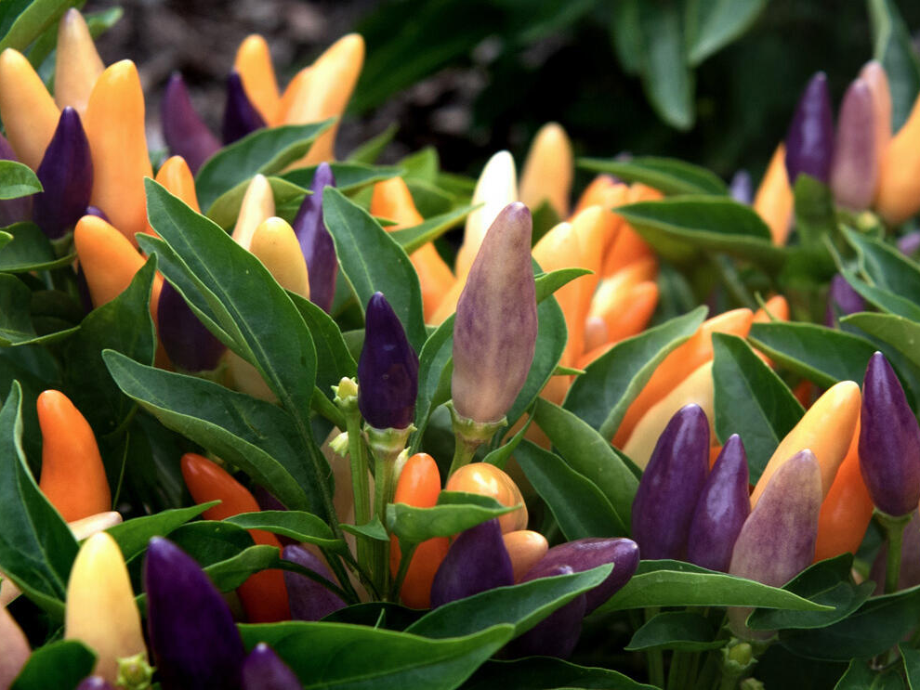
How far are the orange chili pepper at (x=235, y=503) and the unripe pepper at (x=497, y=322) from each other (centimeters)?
About 6.5 cm.
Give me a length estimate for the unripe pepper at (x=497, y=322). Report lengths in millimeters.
About 38 mm.
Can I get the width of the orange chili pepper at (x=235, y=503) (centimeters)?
Something like 1.3 cm.
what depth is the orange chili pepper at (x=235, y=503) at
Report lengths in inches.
About 12.6 in from the camera.
